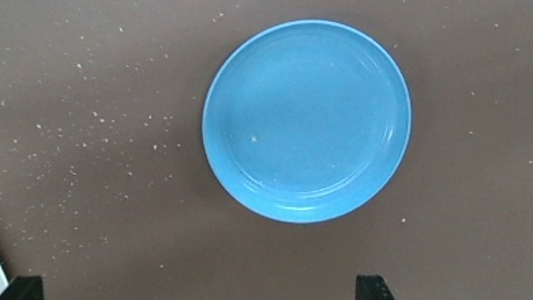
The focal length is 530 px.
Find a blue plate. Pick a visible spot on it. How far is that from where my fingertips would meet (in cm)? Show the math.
Where the fingertips would meet: pixel (201, 287), depth ≈ 16.4 cm
Blue plate: pixel (307, 112), depth ≈ 51.1 cm
Ahead = object depth − fingertip depth = 51.1 − 16.4 = 34.7 cm
Right of the fingertips ≈ 8.0 cm
Down from the fingertips ≈ -3.8 cm
Total distance = √(ahead² + right² + down²) = √(34.7² + 8.0² + (-3.8)²) = 35.8 cm
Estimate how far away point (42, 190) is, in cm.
51.0
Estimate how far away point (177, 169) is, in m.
0.518
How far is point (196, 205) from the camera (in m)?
0.528
